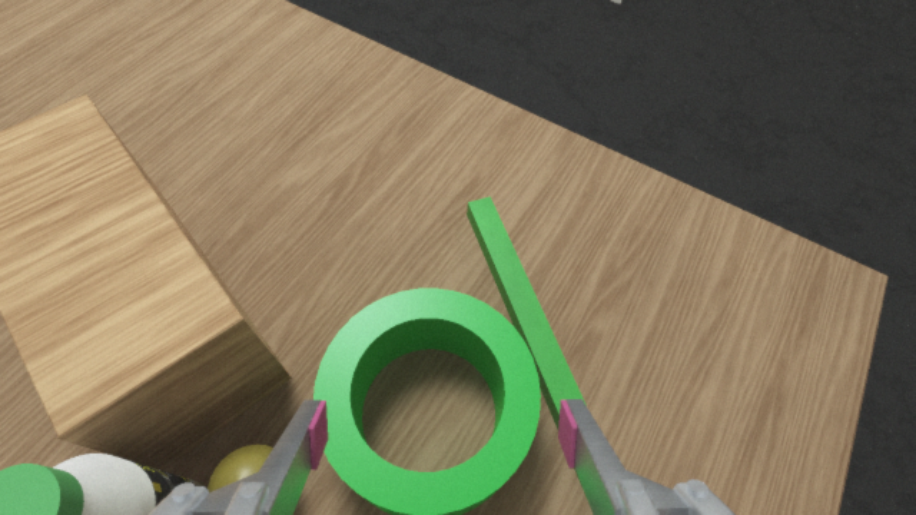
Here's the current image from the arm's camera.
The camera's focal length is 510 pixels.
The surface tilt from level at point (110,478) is 65°.
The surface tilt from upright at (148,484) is 0°.
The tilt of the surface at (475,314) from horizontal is 0°.
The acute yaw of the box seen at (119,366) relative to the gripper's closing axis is 50°.
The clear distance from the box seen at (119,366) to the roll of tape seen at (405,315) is 3cm.
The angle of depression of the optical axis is 60°.
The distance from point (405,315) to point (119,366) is 13cm.
